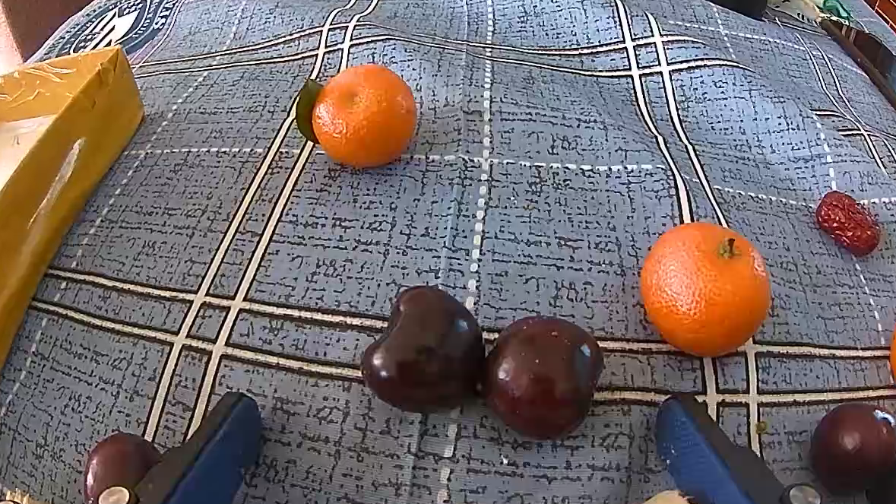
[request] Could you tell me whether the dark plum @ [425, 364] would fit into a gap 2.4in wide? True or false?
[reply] true
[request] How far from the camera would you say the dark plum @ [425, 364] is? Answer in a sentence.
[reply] As far as I can tell, the dark plum @ [425, 364] is 4.0in from the camera.
